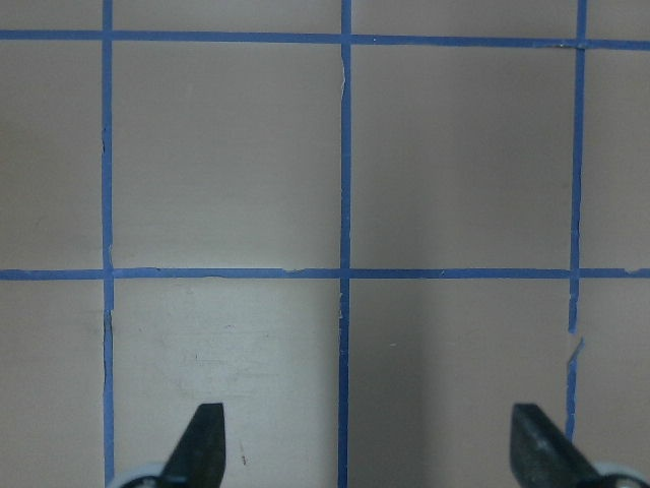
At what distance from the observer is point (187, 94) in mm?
476

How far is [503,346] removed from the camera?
49.4 centimetres

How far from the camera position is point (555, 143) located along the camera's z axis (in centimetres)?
49.0

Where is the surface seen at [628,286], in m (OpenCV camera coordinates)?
(0.317, 0.042, 0.496)

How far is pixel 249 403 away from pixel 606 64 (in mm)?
511

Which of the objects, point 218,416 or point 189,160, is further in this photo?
point 189,160

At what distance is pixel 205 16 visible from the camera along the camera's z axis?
1.556ft

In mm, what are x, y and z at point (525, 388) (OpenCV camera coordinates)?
(208, 150, 495)

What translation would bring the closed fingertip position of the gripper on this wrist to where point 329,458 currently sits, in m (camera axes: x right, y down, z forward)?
(-0.010, 0.163, 0.331)

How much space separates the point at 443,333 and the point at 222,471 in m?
0.38

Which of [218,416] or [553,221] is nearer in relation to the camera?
[218,416]

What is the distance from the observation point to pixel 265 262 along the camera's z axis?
19.03 inches

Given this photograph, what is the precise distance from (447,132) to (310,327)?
0.25 m

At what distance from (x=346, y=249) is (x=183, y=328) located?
18.6cm

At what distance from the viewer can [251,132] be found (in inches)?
18.86

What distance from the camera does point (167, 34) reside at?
1.553ft

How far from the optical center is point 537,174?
0.49 meters

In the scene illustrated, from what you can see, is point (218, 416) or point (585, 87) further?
point (585, 87)

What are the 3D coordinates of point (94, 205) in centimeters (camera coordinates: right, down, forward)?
(-23.5, -4.0, 47.5)

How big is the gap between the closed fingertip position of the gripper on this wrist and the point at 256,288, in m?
0.34

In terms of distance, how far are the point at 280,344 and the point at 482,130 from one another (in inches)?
11.95

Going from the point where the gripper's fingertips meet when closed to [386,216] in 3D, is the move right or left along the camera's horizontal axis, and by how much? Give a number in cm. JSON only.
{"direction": "right", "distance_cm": 4.8}

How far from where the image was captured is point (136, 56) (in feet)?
1.55

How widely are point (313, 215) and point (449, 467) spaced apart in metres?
0.30

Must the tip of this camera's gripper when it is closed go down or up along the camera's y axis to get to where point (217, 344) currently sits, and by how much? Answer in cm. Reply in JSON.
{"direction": "down", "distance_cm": 4.3}
